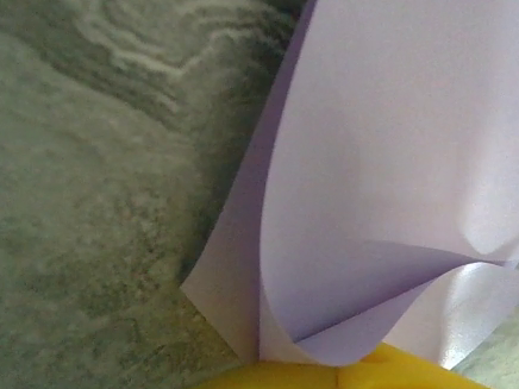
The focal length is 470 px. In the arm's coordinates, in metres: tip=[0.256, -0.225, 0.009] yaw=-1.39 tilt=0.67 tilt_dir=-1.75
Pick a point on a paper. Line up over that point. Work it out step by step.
Paper: at (479, 39)
Going straight down, the gripper lands at: (328, 355)
Error right in the picture ≈ 0.029 m
Error up in the picture ≈ 0.059 m
Picture right, in the arm's axes = (cos(yaw), sin(yaw)) = (cos(-1.39), sin(-1.39)) = (0.180, -0.984)
Picture up, in the arm's axes = (-sin(yaw), cos(yaw)) = (0.984, 0.180)
Move = error right * picture right + error up * picture up = 0.029 * (0.180, -0.984) + 0.059 * (0.984, 0.180) = (0.063, -0.018) m
Goal = tip + move = (0.256, -0.225) + (0.063, -0.018) = (0.319, -0.243) m
Length of the move = sqrt(0.063^2 + (-0.018)^2) = 0.066 m
Lined up to begin with (within 0.02 m)? 0.066 >= 0.02, so no
